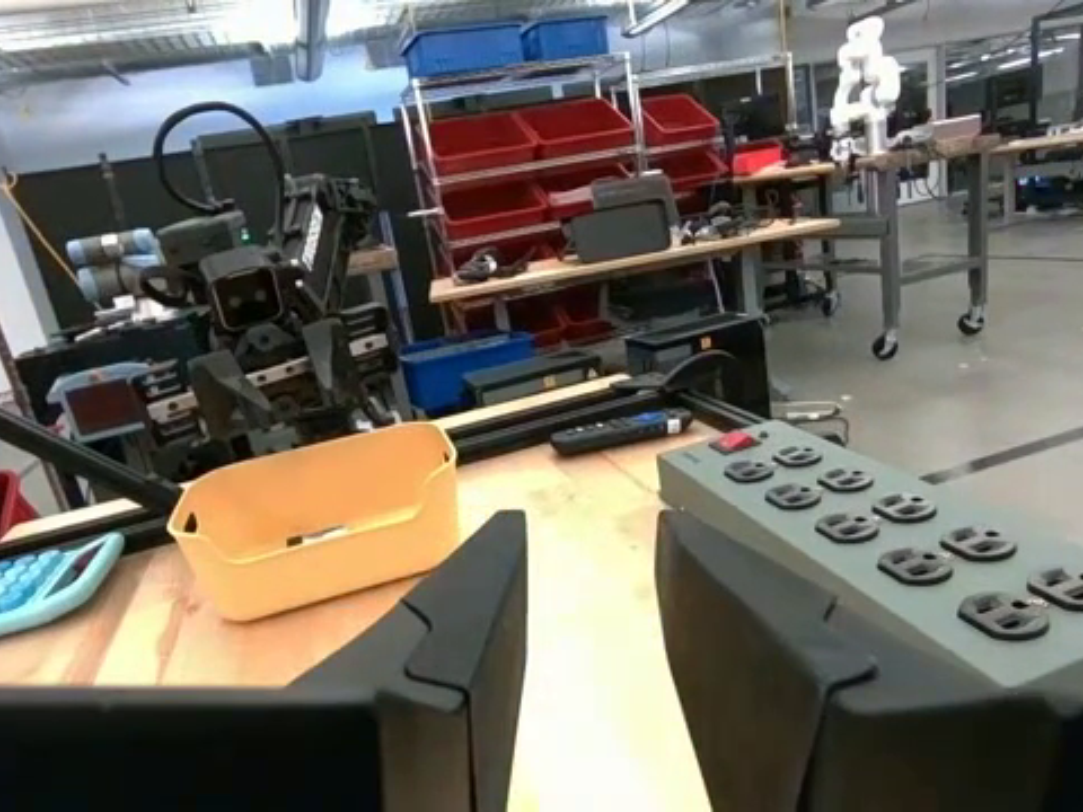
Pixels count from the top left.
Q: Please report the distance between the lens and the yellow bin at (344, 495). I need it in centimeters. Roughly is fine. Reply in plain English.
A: In camera coordinates, the yellow bin at (344, 495) has a depth of 61 centimeters.
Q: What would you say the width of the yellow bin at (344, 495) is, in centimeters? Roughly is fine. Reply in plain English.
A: From the image, the width of the yellow bin at (344, 495) is estimated at 19 centimeters.
